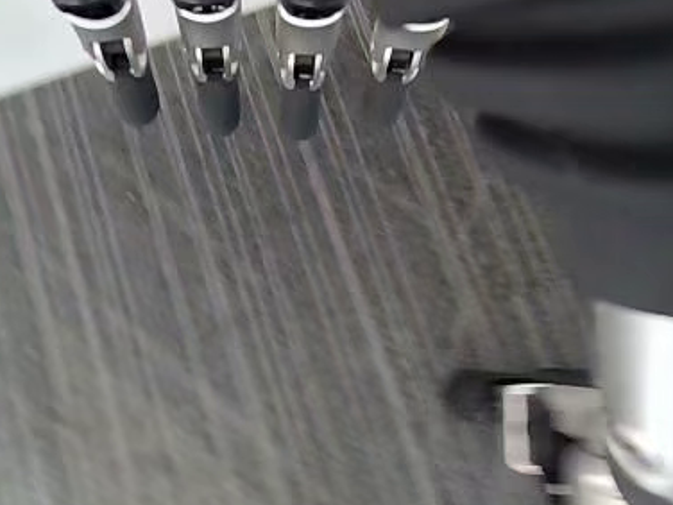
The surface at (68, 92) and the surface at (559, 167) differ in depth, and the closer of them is the surface at (559, 167).
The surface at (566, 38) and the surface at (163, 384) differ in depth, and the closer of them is the surface at (566, 38).
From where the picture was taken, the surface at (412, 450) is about 0.606 metres away.
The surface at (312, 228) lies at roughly 0.640 metres from the camera.
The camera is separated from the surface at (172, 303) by 0.632 metres.
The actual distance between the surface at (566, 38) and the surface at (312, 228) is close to 0.579 metres.
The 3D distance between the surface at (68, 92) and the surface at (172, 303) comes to 0.295 metres.
